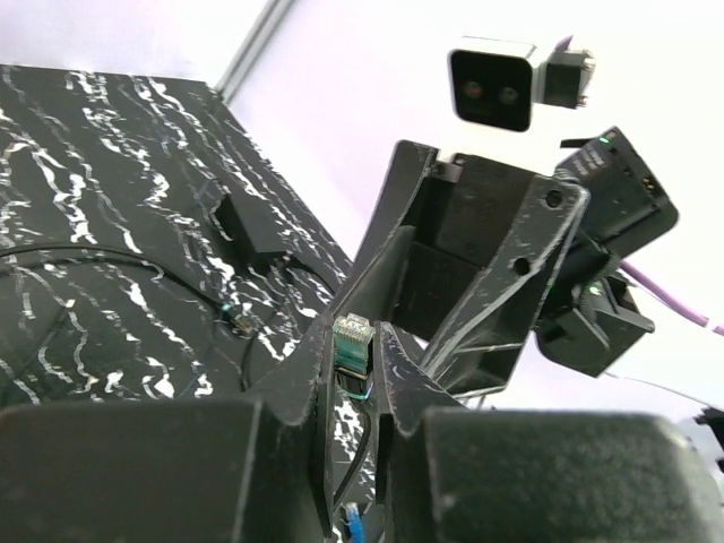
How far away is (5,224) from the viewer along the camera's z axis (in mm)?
428

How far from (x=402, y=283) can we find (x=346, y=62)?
2.063ft

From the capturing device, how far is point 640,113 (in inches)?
22.61

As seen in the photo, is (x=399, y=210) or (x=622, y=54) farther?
(x=622, y=54)

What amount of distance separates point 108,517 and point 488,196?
0.206 m

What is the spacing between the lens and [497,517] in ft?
0.122

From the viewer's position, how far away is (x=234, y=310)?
21.92 inches

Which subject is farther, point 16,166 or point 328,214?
point 328,214

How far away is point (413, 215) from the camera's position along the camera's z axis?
215 mm

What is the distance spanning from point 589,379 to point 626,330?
51.3 cm

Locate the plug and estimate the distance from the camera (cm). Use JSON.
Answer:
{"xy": [353, 342], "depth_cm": 13.0}

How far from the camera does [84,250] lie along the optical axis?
46.8 cm

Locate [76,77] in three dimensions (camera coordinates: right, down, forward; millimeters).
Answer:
(-397, -274, 602)

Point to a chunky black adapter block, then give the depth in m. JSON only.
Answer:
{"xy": [251, 221], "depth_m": 0.622}

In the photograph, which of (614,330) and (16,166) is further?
(16,166)

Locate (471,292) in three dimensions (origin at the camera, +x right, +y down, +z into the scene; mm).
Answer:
(44, 7, 182)

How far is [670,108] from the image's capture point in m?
0.558

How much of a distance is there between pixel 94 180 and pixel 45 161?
0.050 meters

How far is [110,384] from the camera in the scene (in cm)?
41.0
